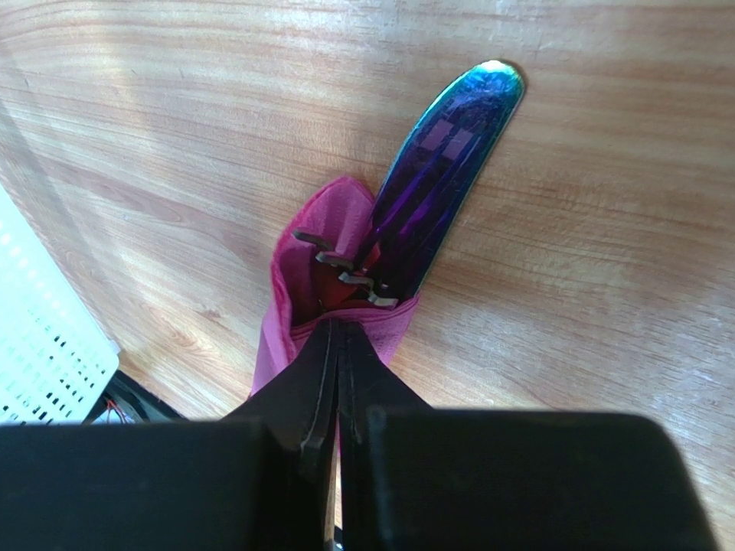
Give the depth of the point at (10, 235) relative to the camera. 29.9 cm.
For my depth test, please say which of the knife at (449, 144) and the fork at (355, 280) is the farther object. The fork.
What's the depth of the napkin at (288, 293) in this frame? 13.9 cm.
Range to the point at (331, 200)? 12.2 cm.
